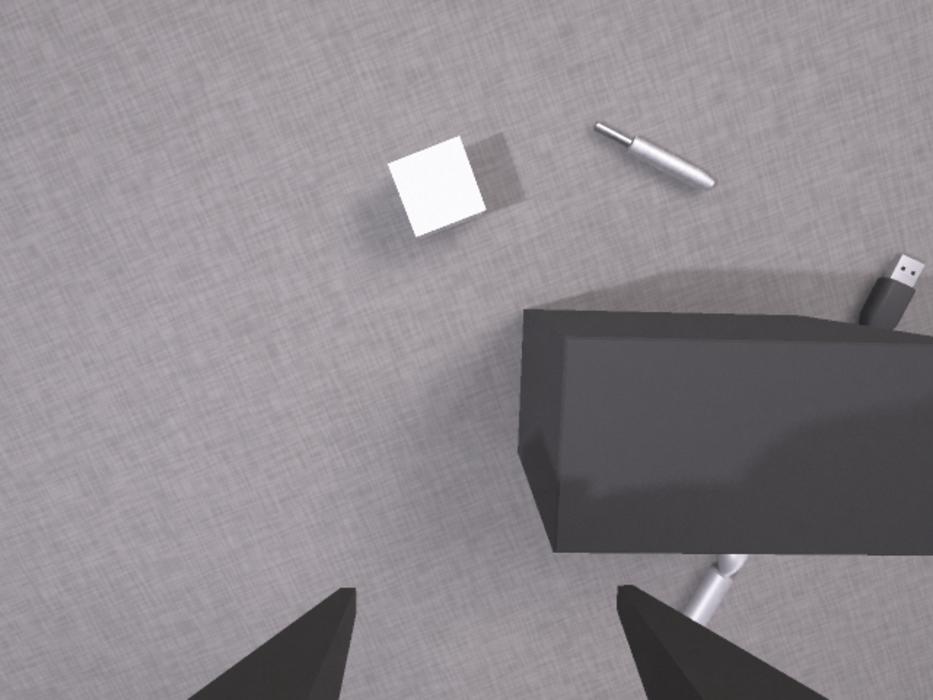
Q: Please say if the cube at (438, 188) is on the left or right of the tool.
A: left
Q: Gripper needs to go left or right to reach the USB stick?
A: right
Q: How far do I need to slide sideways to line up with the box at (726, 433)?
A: right by 7.4 cm
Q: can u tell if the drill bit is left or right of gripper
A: right
